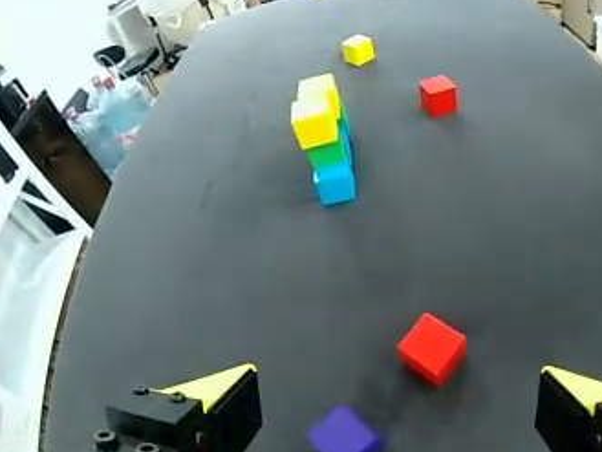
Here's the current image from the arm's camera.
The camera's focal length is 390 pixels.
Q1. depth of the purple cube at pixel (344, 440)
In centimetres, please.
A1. 19.4 cm.

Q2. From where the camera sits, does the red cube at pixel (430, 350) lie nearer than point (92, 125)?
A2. Yes.

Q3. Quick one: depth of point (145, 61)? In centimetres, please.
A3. 212.2 cm.

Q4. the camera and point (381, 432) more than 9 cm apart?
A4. Yes.

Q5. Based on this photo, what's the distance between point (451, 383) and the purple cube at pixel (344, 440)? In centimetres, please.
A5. 7.9 cm.

